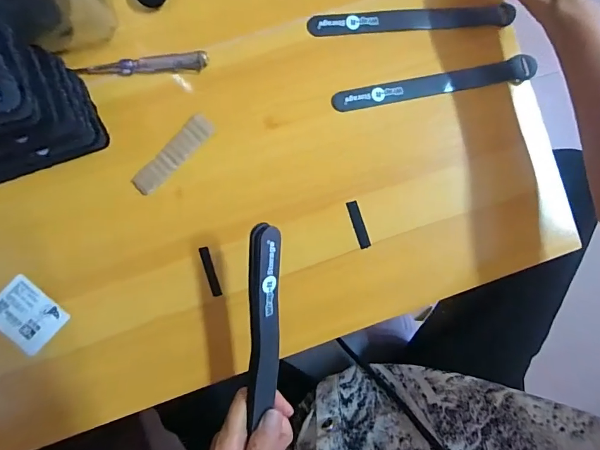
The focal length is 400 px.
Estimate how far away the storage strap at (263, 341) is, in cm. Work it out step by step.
Edge pixels: (263, 223), (258, 426)
Physical size ≈ 15.3 cm
Size in the image = √((263 - 258)² + (426 - 223)²) = 203 px
Depth = focal length · physical size / size in the image = 400 · 15.3 / 203 = 30.1 cm
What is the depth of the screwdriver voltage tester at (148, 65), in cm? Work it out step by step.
Edge pixels: (71, 69), (208, 60)
Physical size ≈ 12.4 cm
Size in the image = √((208 - 71)² + (69 - 60)²) = 137 px
Depth = focal length · physical size / size in the image = 400 · 12.4 / 137 = 36.2 cm
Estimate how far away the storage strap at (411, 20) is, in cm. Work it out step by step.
Edge pixels: (307, 25), (516, 13)
Physical size ≈ 20.3 cm
Size in the image = √((516 - 307)² + (25 - 13)²) = 209 px
Depth = focal length · physical size / size in the image = 400 · 20.3 / 209 = 38.9 cm
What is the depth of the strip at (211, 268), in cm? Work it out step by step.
Edge pixels: (202, 247), (218, 296)
Physical size ≈ 4.9 cm
Size in the image = √((218 - 202)² + (296 - 247)²) = 52 px
Depth = focal length · physical size / size in the image = 400 · 4.9 / 52 = 37.7 cm
